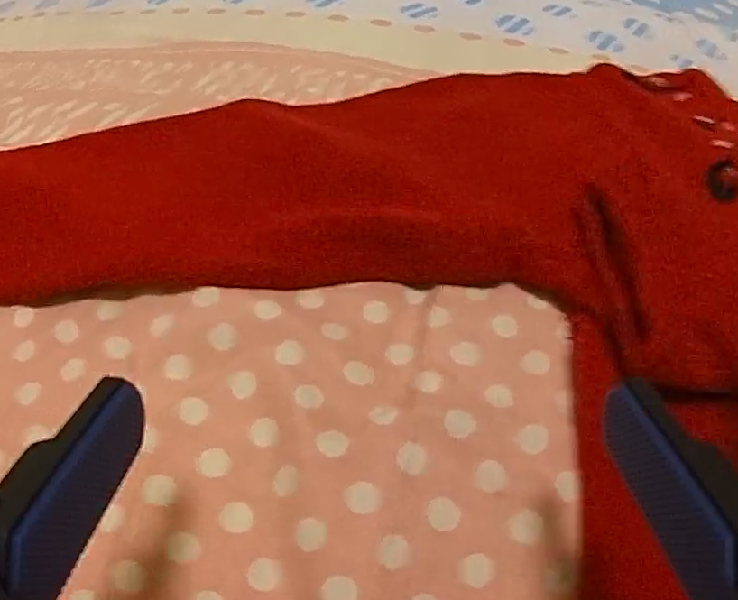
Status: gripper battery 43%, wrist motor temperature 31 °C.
Estimate the camera's range to the red knitted sweater at x=367, y=204. Use m. Return JSON. Answer: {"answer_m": 0.219}
how far away is the surface at x=310, y=359 from the camera in this shot
Use m. Return JSON. Answer: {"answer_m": 0.182}
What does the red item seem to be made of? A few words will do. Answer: Soft fabric, possibly knitted
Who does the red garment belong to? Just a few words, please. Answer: Can't tell from the photo
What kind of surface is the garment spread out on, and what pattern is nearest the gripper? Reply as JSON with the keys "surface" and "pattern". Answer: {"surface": "patterned fabric", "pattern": "polka dots"}
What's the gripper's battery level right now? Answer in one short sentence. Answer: The gripper battery is at 43%.
What is the distance between the camera and the surface at x=385, y=233 in m? Return JSON. Answer: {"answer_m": 0.209}
please estimate depth for the surface at x=66, y=122
Use m. Return JSON. Answer: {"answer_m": 0.276}
